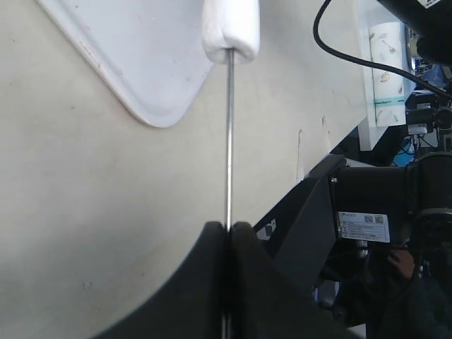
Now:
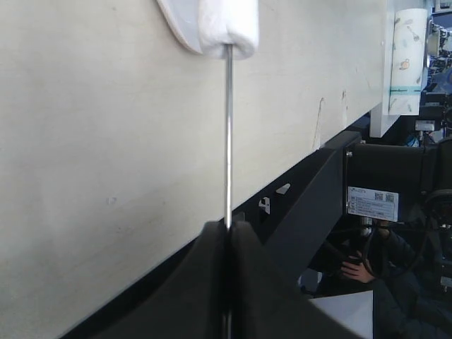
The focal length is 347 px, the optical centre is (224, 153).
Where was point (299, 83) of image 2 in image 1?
[274, 122]
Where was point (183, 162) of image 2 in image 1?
[158, 230]
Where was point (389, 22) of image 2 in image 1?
[364, 39]
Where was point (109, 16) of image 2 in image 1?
[68, 116]
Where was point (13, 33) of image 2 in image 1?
out of view
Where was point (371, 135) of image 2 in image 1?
[361, 149]
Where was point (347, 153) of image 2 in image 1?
[332, 180]
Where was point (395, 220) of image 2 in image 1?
[388, 241]
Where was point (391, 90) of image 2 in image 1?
[375, 102]
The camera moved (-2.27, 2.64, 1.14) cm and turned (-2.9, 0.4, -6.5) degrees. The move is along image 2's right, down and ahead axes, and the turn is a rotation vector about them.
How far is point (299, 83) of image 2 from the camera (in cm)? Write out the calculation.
Same point in image 1: (274, 122)
Lens distortion: small
With the camera's turn undone = (274, 122) rotated by (2.9, -0.4, 6.5) degrees = (276, 110)
Shift in y = 110 - 83 = 27 px
Pixels from centre = 110 - 153 = -43 px
Depth = (focal length * move down - pixels from centre * move ahead) / shift = (347 * 2.64 - (-43) * 1.14) / 27 = (916.08 - (-49.02)) / 27 = 965.1 / 27 = 35.7 cm
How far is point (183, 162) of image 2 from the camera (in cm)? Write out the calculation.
Same point in image 1: (158, 230)
Lens distortion: small
With the camera's turn undone = (158, 230) rotated by (2.9, -0.4, 6.5) degrees = (149, 204)
Shift in y = 204 - 162 = 42 px
Pixels from centre = 204 - 153 = 51 px
Depth = (focal length * move down - pixels from centre * move ahead) / shift = (347 * 2.64 - 51 * 1.14) / 42 = (916.08 - 58.14) / 42 = 857.94 / 42 = 20.4 cm
